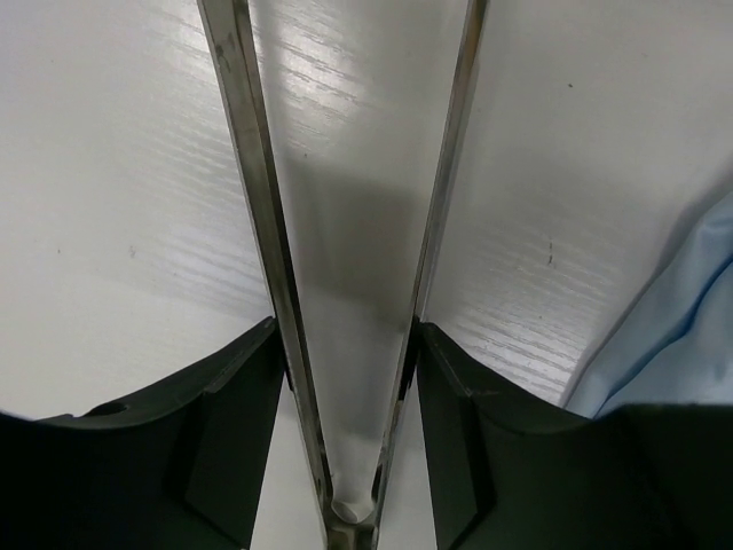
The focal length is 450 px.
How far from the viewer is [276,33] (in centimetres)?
11.5

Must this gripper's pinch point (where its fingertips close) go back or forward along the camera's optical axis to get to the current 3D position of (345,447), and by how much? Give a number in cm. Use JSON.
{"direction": "forward", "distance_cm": 2.5}

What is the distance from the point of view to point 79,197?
0.137 meters

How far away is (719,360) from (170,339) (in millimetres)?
170

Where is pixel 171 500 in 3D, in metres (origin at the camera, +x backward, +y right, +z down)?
(-0.067, -0.030, 0.033)

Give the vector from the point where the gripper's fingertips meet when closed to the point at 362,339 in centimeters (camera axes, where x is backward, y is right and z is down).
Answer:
(-0.3, 0.5, 0.4)

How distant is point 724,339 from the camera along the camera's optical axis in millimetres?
120

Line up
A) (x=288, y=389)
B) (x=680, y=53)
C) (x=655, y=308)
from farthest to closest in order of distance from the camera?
(x=288, y=389)
(x=655, y=308)
(x=680, y=53)

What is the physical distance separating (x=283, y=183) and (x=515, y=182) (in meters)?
0.067

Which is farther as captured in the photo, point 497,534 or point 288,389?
point 288,389

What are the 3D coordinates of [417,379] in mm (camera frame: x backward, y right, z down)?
(-151, 17, 34)

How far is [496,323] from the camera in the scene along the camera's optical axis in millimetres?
147

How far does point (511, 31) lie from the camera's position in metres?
0.112

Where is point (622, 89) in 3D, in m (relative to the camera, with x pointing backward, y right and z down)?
(-0.116, 0.067, -0.049)

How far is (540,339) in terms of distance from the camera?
14.9 cm

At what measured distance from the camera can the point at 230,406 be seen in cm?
9.5

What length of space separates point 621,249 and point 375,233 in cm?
7.4

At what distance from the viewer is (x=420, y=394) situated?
13.3 cm

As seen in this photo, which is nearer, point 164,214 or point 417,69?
point 417,69

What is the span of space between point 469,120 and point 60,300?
14.6 cm

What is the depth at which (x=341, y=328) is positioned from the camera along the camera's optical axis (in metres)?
0.151

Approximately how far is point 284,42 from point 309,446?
0.136 m

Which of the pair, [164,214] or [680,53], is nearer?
[680,53]

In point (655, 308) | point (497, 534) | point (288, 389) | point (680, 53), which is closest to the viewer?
point (497, 534)

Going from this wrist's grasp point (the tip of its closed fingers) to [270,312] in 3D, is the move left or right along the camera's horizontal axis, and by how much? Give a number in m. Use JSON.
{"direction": "left", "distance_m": 0.026}

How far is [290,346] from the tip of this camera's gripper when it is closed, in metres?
0.020

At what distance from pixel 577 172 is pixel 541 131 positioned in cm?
1.6
